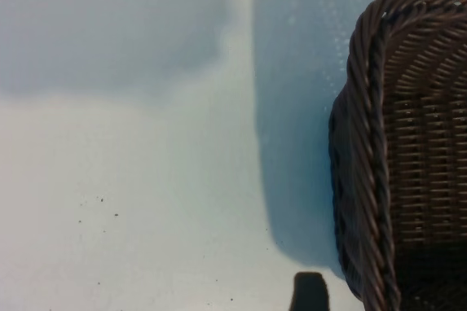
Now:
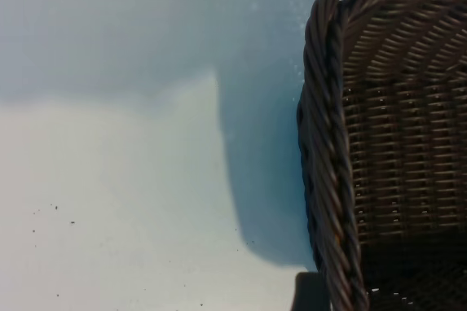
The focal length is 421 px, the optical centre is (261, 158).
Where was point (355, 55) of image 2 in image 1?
[388, 69]
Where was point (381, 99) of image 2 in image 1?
[407, 112]
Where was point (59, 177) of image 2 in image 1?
[108, 170]
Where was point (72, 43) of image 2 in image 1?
[125, 47]
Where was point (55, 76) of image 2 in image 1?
[109, 77]
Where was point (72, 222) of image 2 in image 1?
[115, 215]
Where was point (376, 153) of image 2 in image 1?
[402, 162]
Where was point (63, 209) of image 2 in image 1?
[109, 201]
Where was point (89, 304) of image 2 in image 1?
[128, 292]
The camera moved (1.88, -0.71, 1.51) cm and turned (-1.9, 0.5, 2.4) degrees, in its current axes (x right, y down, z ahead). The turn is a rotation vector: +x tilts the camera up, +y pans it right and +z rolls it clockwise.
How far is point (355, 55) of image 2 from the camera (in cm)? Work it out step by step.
Match in image 1: (388, 69)
Lens distortion: small
Corrected for the turn = (388, 69) rotated by (1.9, -0.5, -2.4) degrees = (381, 49)
Disparity in x = 381 - 355 = 26 px
Pixels from centre = 381 - 261 = 120 px
Depth = (focal length * move right - pixels from centre * move ahead) / disparity = (421 * 1.88 - 120 * 1.51) / 26 = (791.48 - 181.2) / 26 = 610.28 / 26 = 23.5 cm
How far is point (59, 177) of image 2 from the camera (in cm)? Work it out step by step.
Match in image 1: (108, 170)
Lens distortion: small
Corrected for the turn = (108, 170) rotated by (1.9, -0.5, -2.4) degrees = (104, 163)
Disparity in x = 104 - 59 = 45 px
Pixels from centre = 104 - 261 = -157 px
Depth = (focal length * move right - pixels from centre * move ahead) / disparity = (421 * 1.88 - (-157) * 1.51) / 45 = (791.48 - (-237.07)) / 45 = 1028.55 / 45 = 22.9 cm
